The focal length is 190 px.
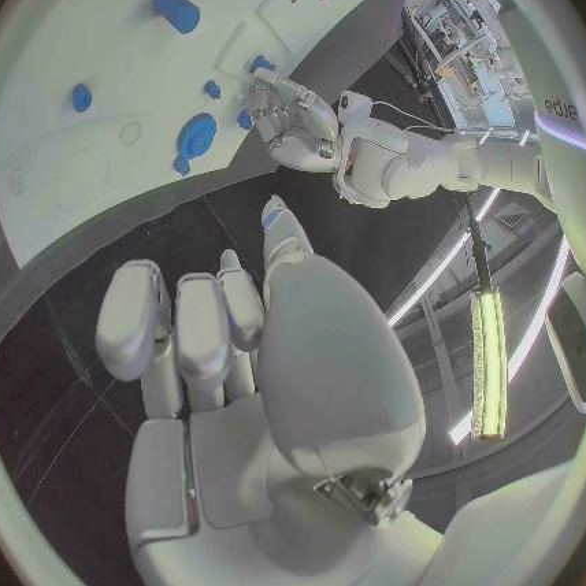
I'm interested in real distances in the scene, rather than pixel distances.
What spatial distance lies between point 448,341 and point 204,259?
3.116 meters

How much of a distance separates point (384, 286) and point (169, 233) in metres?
1.331

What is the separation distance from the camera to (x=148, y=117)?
0.117m

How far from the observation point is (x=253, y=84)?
19.6 cm

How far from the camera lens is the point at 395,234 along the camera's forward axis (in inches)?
43.22

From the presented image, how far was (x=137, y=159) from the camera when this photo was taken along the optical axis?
0.477 ft

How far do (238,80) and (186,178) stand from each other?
17.1 cm

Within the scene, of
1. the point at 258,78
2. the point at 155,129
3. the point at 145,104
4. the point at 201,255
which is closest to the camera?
the point at 145,104

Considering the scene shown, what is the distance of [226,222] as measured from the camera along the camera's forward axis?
96.5cm

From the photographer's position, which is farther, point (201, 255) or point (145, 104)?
point (201, 255)

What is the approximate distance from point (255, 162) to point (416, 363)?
2.920 metres

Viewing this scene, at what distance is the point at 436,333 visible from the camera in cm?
209.9

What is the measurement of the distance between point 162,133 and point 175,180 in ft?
0.345

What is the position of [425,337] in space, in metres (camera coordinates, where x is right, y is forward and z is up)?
(2.011, 2.391, -0.563)

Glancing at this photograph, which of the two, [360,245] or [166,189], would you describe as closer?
[166,189]

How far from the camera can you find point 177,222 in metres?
0.764

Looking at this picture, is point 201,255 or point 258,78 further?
point 201,255

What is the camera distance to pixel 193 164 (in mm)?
261

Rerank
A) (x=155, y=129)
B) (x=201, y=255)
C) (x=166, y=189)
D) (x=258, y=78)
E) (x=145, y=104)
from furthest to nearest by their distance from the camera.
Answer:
(x=201, y=255), (x=166, y=189), (x=258, y=78), (x=155, y=129), (x=145, y=104)

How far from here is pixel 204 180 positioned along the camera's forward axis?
1.108 ft

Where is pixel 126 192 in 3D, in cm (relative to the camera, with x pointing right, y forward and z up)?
(-21.5, 16.5, 10.2)

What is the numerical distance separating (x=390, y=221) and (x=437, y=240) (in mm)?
470

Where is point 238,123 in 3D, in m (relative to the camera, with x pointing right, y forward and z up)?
(-0.097, 0.271, 0.245)
